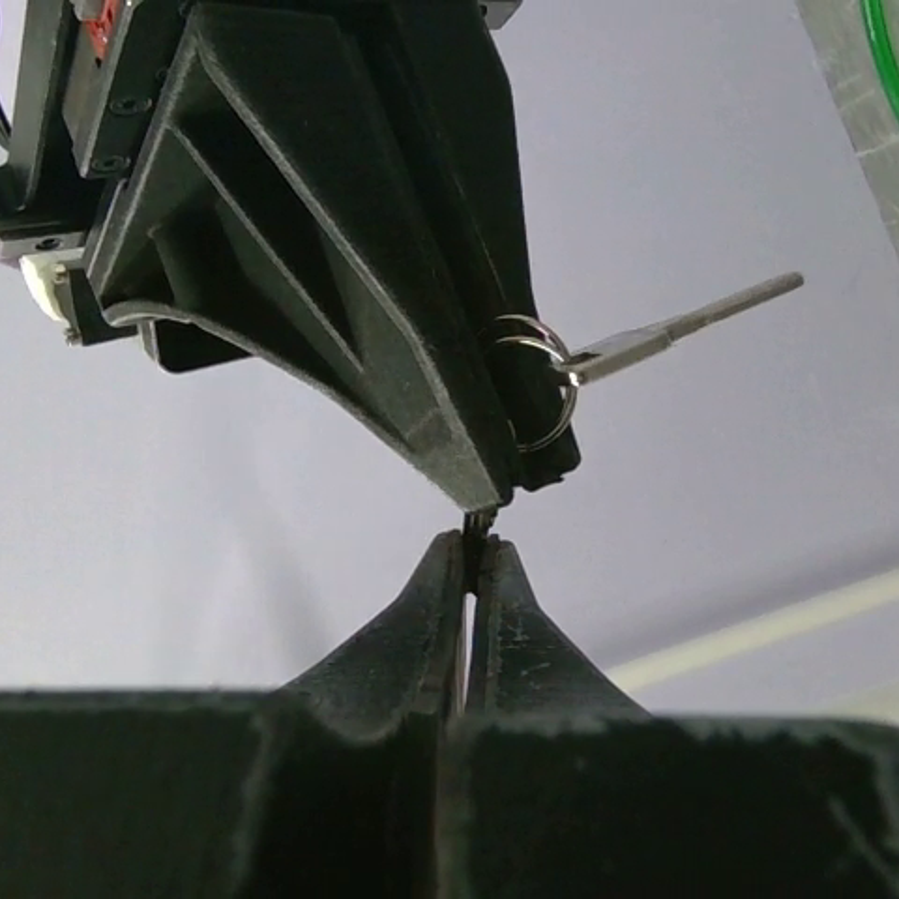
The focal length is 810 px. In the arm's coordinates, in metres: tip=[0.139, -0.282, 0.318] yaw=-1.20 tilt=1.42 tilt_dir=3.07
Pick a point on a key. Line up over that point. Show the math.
Key: at (579, 366)
Going straight down, the gripper lands: right of the image
Error right in the image ≈ -0.030 m
Error up in the image ≈ 0.008 m
Image right, in the arm's axes = (cos(yaw), sin(yaw)) = (cos(-1.20), sin(-1.20)) = (0.362, -0.932)
Image up, in the arm's axes = (-sin(yaw), cos(yaw)) = (0.932, 0.362)
Move = error right · image right + error up · image up = -0.030 · (0.362, -0.932) + 0.008 · (0.932, 0.362) = (-0.003, 0.031) m
New position = tip + move = (0.139, -0.282) + (-0.003, 0.031) = (0.136, -0.251) m
Length of the move = √((-0.003)² + 0.031²) = 0.031 m
Lined up before the move (within 0.02 m)? 0.031 ≥ 0.02, so no
